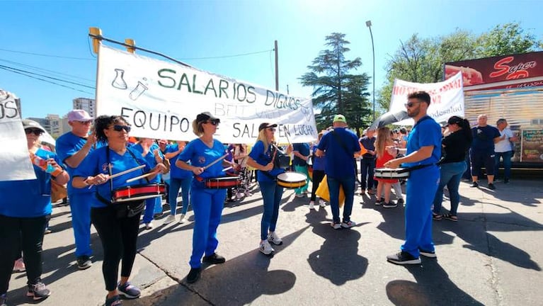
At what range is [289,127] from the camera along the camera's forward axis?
17.2ft

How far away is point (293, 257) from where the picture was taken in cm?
360

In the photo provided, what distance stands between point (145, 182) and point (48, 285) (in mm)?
1824

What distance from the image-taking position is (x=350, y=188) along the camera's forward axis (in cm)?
454

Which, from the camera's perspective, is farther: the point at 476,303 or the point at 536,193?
the point at 536,193

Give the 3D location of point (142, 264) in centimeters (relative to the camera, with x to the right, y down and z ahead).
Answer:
(-173, 149, 351)

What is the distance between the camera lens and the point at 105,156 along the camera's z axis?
2463 mm

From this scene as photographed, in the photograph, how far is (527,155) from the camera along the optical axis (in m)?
8.85

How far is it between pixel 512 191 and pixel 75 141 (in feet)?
31.8

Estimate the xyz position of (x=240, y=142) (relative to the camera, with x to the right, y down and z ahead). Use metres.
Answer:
(-0.51, -0.18, 4.27)

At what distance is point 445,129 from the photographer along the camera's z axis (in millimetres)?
5949

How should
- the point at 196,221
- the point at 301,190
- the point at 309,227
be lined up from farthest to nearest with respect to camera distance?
the point at 301,190
the point at 309,227
the point at 196,221

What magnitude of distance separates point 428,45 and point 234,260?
119 ft

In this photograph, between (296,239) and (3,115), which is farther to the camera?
(296,239)

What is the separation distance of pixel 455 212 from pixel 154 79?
5.50 metres

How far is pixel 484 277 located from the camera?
292 centimetres

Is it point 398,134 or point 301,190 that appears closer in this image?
point 301,190

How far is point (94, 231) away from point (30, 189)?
112 inches

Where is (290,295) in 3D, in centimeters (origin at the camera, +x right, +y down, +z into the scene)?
(20, 148, 272)

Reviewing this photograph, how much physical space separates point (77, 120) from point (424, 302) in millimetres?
4369

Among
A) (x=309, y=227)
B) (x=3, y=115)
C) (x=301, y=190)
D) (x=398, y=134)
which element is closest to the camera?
(x=3, y=115)

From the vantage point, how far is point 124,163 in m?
2.57

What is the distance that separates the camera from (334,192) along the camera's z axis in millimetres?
4582
